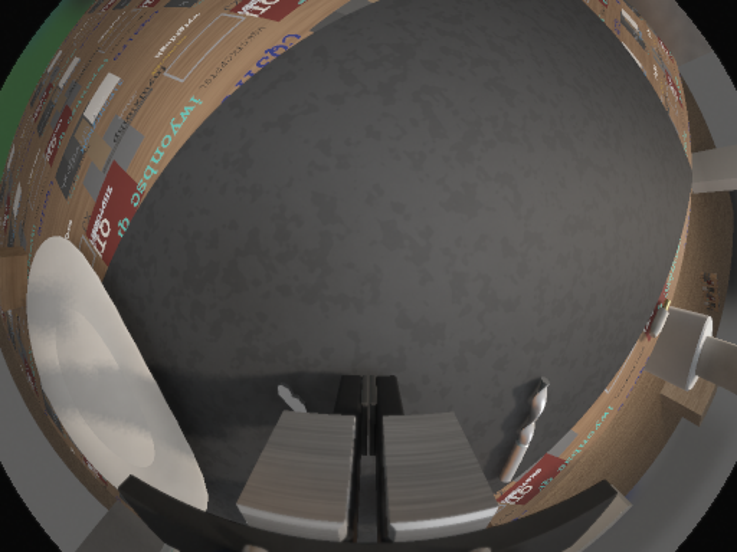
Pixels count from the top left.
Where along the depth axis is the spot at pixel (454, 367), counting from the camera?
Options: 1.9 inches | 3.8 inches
3.8 inches

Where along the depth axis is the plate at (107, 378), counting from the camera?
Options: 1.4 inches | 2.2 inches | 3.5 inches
3.5 inches

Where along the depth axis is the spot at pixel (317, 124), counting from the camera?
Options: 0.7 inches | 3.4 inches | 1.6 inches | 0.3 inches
3.4 inches

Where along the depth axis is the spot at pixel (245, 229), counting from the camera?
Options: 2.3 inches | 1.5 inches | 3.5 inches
3.5 inches

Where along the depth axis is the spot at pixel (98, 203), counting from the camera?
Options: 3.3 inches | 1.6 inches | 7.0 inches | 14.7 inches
3.3 inches

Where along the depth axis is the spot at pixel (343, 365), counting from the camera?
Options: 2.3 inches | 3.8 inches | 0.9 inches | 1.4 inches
3.8 inches

